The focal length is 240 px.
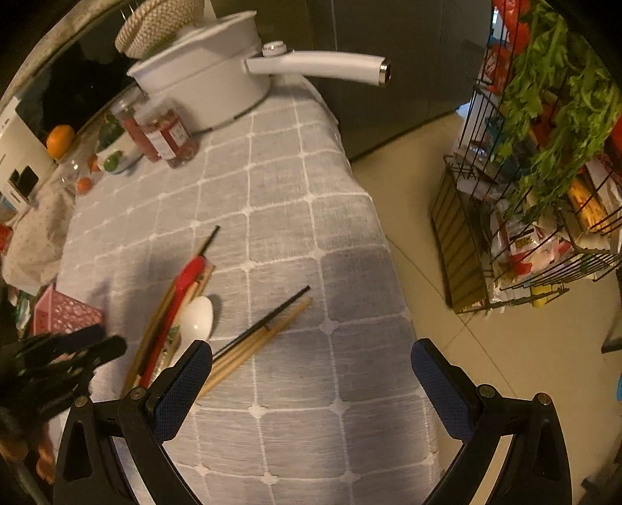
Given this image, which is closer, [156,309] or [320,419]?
[320,419]

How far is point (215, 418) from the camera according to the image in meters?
0.183

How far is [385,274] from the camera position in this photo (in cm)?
21.3

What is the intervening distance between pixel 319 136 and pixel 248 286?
217mm

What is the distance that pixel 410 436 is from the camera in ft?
0.510

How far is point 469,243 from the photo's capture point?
1.123ft

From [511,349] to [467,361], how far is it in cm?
14.5

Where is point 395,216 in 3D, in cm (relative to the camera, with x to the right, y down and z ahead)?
(21.4, -14.7, 58.7)

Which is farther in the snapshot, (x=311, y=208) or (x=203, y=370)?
(x=311, y=208)

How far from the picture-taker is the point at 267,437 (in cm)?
17.1

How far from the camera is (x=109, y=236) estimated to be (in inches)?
11.22

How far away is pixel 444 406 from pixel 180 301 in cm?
24.5

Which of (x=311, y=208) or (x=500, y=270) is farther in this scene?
(x=500, y=270)

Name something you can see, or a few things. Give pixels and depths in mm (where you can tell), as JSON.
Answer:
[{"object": "separate chopsticks", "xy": [259, 338], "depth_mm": 205}, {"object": "long handle", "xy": [324, 65]}]

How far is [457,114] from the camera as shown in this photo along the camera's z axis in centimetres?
74.1

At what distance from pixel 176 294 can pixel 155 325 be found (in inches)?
1.74

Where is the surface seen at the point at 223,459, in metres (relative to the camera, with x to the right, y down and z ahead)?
(-0.085, 0.177, 0.165)

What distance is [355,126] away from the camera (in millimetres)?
542
